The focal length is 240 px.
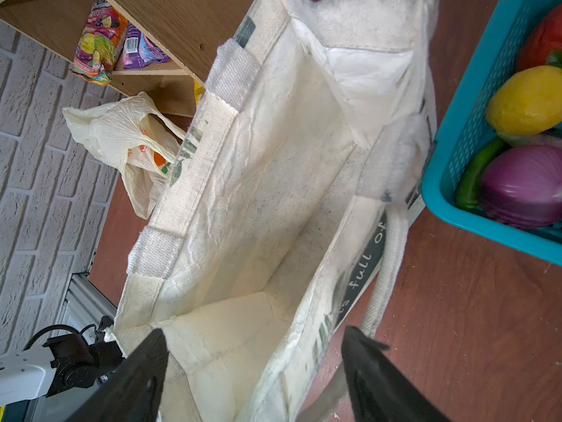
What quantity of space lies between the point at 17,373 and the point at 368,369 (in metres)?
0.537

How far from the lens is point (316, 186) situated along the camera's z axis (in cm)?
32.5

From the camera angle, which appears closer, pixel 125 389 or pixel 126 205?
pixel 125 389

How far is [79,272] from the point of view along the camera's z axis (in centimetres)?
66.9

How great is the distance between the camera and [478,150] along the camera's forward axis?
30.2 cm

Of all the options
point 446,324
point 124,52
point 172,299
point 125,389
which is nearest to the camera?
point 125,389

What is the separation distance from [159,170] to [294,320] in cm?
43.8

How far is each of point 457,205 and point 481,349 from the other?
0.148 m

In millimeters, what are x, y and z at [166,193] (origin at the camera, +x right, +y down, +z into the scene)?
(-93, -13, 182)

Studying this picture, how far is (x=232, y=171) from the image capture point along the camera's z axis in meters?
0.207

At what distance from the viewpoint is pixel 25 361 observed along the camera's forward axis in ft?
1.121

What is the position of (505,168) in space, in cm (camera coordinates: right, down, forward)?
(21.0, -3.8, 25.1)

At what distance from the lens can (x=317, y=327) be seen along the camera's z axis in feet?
0.446

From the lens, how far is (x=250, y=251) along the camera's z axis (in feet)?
0.994

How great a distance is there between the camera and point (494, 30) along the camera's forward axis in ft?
0.740

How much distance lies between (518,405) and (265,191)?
32.8cm
